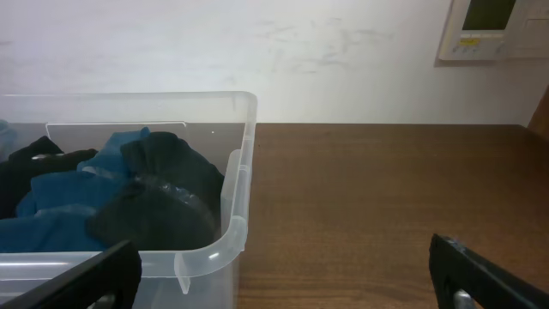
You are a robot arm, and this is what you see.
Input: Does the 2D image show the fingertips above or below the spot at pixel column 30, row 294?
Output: Above
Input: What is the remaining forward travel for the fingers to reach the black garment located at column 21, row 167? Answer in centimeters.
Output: 21.7 cm
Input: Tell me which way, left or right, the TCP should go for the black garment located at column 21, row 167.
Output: Left
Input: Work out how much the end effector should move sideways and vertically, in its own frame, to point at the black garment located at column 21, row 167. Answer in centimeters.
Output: 29.9 cm left / 8.0 cm down
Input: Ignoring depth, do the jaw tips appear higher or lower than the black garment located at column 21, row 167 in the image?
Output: Lower
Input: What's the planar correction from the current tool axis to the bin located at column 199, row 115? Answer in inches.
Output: 4.0 in left / 1.6 in down
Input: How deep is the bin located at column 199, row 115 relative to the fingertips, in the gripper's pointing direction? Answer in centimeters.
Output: 29.5 cm
